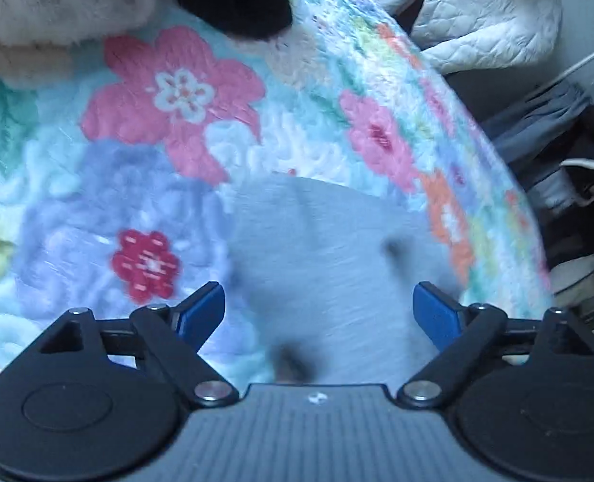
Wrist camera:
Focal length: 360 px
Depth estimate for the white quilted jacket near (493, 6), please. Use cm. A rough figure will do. 88 centimetres
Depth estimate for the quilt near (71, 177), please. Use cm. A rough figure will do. 18 centimetres
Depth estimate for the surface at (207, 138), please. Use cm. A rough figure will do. 27 centimetres
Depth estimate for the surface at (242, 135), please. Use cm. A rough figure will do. 29 centimetres
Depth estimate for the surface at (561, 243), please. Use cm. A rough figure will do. 153 centimetres
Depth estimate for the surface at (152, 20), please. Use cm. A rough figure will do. 26 centimetres
